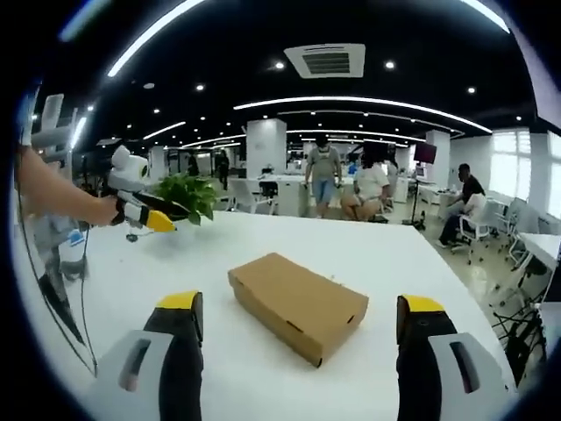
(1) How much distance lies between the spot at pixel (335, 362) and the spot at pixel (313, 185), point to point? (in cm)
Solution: Approximately 290.1 cm.
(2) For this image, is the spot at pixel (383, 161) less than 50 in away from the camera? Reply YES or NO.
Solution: NO
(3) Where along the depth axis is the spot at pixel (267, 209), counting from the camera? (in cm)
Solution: Looks like 294.7 cm.
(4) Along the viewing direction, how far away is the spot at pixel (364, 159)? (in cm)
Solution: About 273.5 cm from the camera.
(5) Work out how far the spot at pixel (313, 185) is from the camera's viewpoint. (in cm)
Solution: 305.4 cm or so.
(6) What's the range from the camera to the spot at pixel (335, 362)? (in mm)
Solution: The spot at pixel (335, 362) sits about 264 mm away.
